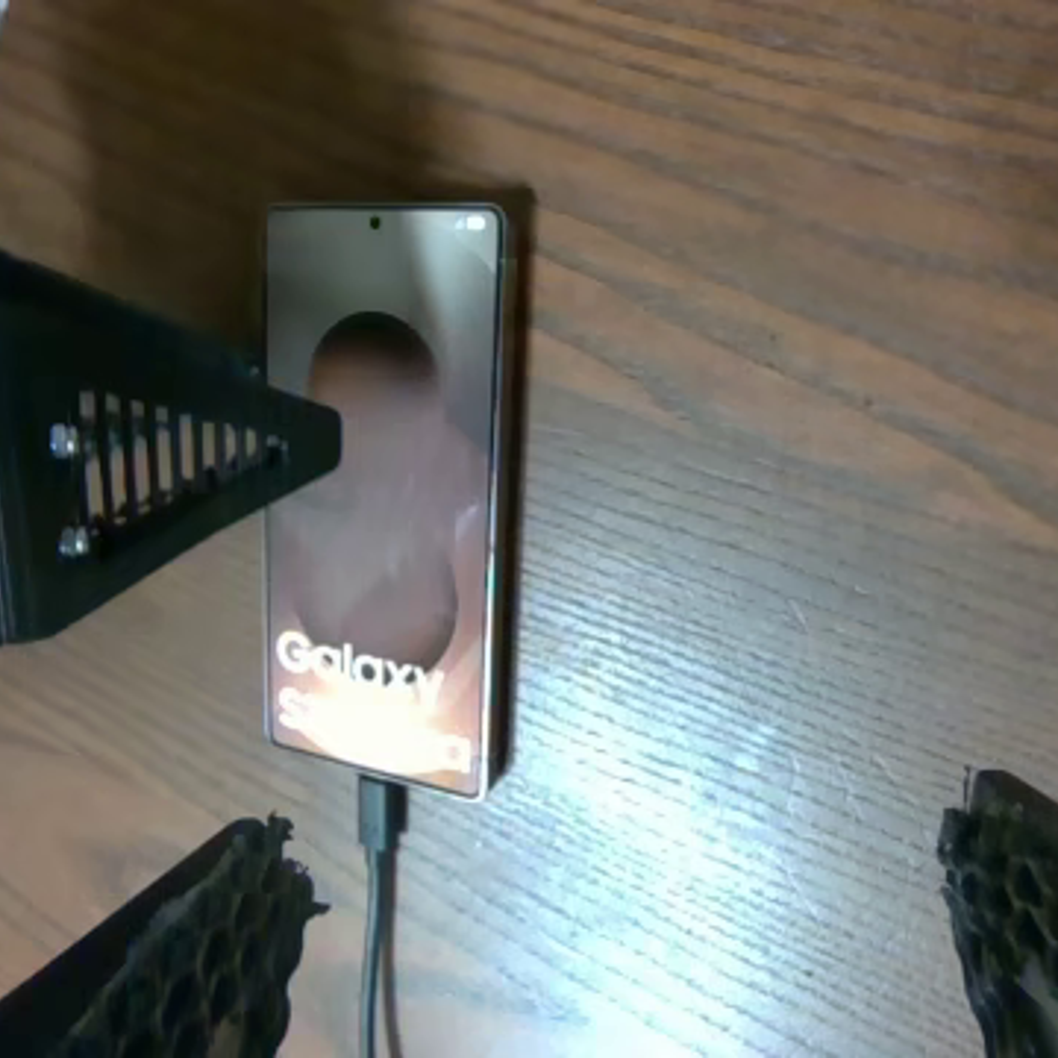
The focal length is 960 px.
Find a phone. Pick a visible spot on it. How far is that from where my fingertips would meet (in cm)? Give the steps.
Where the fingertips would meet: pixel (586, 874), depth ≈ 9.5 cm
Phone: pixel (383, 277), depth ≈ 24.8 cm
Ahead = object depth − fingertip depth = 24.8 − 9.5 = 15.3 cm
Right of the fingertips ≈ -5.3 cm
Down from the fingertips ≈ -9.9 cm
Straight-line distance = √(ahead² + right² + down²) = √(15.3² + (-5.3)² + (-9.9)²) = 19.0 cm
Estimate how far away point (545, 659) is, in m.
0.263
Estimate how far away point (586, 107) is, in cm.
23.3
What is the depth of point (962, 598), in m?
0.222
